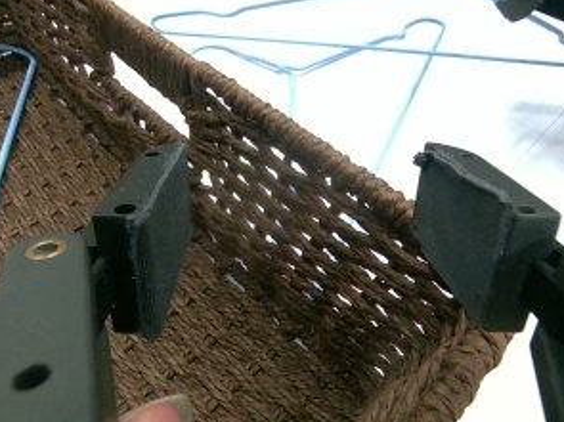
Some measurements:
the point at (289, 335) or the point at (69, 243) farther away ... The point at (289, 335)
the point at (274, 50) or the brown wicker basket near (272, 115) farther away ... The point at (274, 50)
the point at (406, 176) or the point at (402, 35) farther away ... The point at (402, 35)
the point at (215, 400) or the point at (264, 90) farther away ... The point at (264, 90)
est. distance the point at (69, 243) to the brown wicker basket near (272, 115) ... 97mm
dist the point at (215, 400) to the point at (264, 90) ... 252mm
